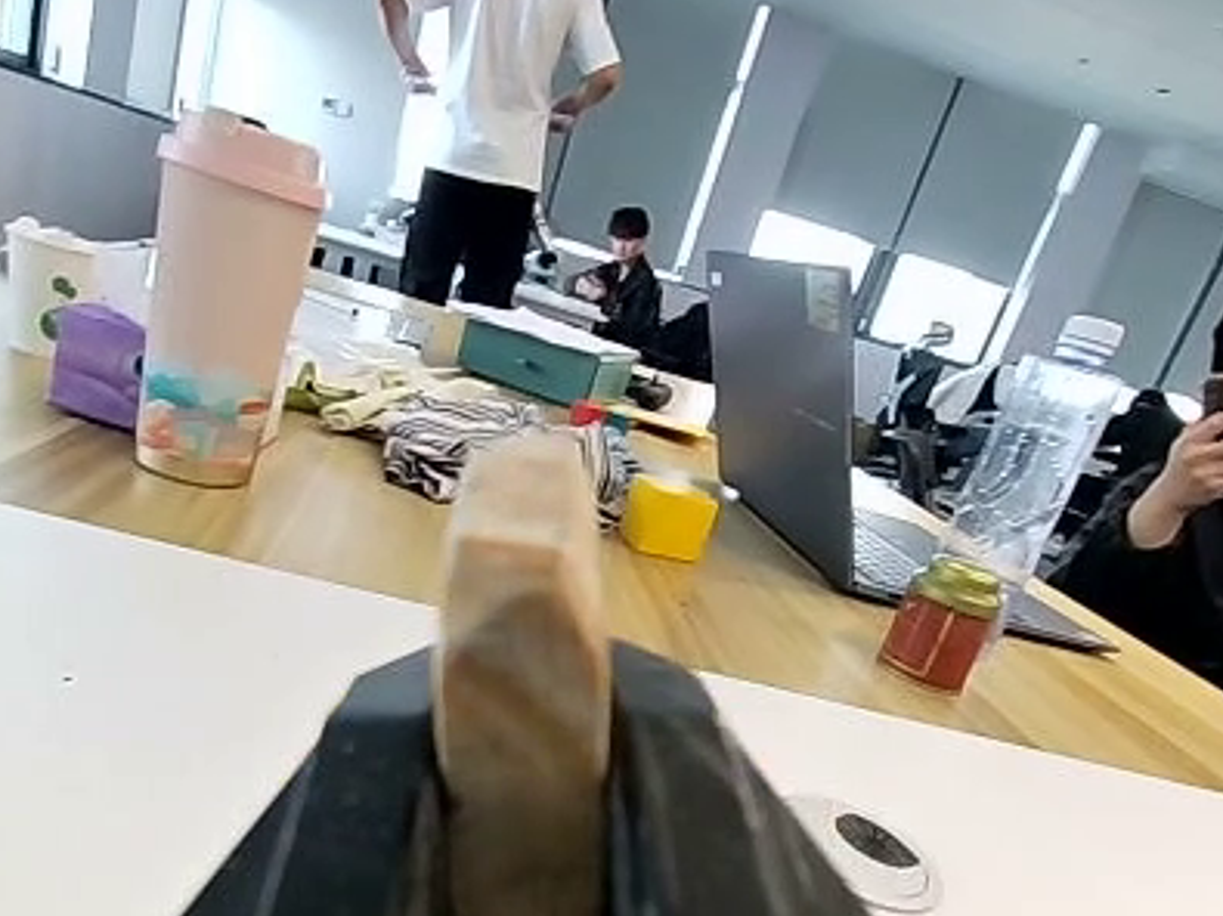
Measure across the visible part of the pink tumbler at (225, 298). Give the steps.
Real span ≈ 7.3 cm
Opposite edges: (150, 291), (298, 306)
Span in the image = √((298 - 150)² + (306 - 291)²) = 149 px
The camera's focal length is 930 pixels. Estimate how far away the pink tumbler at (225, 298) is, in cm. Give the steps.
Distance = focal length × real span / span in the image = 930 × 7.3 / 149 = 45.6 cm
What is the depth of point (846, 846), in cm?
31.9
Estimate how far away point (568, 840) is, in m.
0.07
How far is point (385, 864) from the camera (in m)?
0.06
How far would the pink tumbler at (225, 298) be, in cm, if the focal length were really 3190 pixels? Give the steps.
Distance = focal length × real span / span in the image = 3190 × 7.3 / 149 = 156.3 cm
